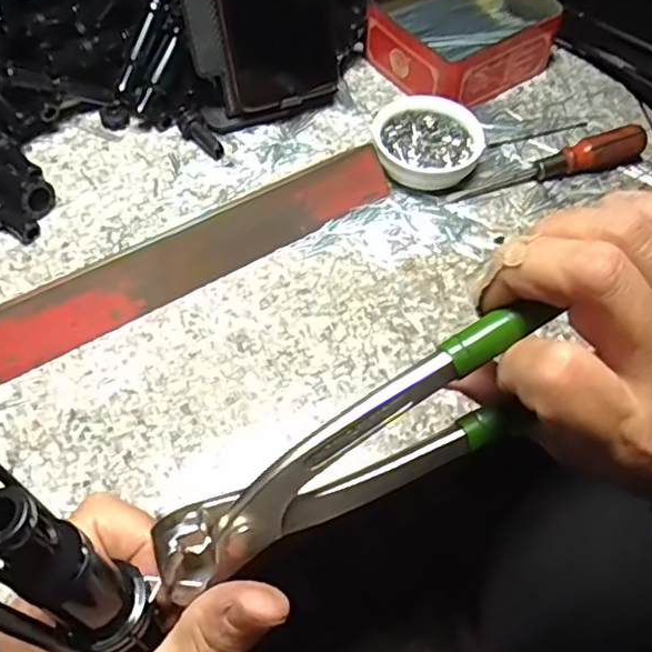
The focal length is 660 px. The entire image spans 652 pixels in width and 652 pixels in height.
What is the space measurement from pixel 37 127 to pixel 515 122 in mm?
339

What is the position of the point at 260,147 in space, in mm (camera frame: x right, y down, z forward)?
(-46, -125, 468)

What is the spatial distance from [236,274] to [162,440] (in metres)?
0.113

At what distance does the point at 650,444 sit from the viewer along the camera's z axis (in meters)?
0.185

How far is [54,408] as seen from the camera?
353 millimetres

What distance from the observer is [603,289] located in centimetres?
17.3

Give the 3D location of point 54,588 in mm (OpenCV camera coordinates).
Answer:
(-62, 60, 155)

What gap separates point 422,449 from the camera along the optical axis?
8.63 inches

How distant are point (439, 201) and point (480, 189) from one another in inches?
1.18

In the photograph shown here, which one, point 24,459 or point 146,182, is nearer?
point 24,459

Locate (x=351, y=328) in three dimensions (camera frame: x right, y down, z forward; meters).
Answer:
(0.015, 0.001, 0.385)

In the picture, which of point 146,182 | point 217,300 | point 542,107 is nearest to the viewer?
point 217,300

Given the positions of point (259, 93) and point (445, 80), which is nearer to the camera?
point (445, 80)

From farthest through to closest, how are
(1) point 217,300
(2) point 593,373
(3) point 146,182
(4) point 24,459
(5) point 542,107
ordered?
(5) point 542,107 → (3) point 146,182 → (1) point 217,300 → (4) point 24,459 → (2) point 593,373

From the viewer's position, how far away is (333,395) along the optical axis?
362 millimetres

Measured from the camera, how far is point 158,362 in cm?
36.9

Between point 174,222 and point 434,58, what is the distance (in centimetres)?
21.2

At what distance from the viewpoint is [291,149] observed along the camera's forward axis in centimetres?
46.9

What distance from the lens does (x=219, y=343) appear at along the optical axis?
37.7 cm

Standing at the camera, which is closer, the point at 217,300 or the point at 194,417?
the point at 194,417

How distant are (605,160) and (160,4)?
32.1cm

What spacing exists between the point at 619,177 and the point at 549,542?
0.865ft

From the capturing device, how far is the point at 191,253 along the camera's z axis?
398mm
